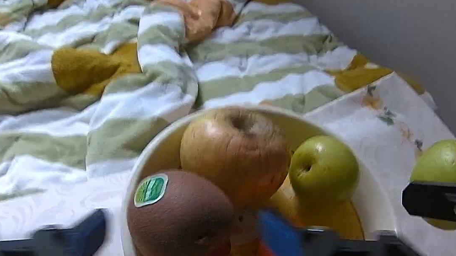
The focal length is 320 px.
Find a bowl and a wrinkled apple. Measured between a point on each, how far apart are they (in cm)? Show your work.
Bowl: at (379, 206), depth ≈ 20.8 cm
Wrinkled apple: at (235, 152), depth ≈ 17.7 cm
Difference across the image ≈ 13.1 cm
Depth difference = 20.8 - 17.7 = 3.1 cm
Straight-line distance = √(difference across the image² + depth difference²) = √(13.1² + 3.1²) = 13.5 cm
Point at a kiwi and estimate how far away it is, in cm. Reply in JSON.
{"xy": [180, 219], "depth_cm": 13.2}
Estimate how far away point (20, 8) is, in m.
0.728
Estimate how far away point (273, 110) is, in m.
0.252
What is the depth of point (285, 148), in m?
0.192
